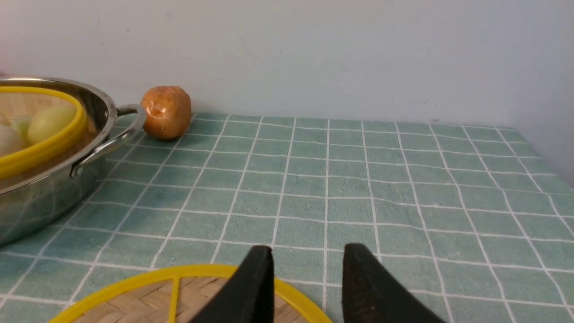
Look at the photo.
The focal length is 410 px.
depth to the spot at (x=548, y=232)	35.8 centimetres
nearer of the spot at (x=37, y=151) and the spot at (x=440, y=133)	the spot at (x=37, y=151)
distance from camera to the spot at (x=81, y=116)	37.9 centimetres
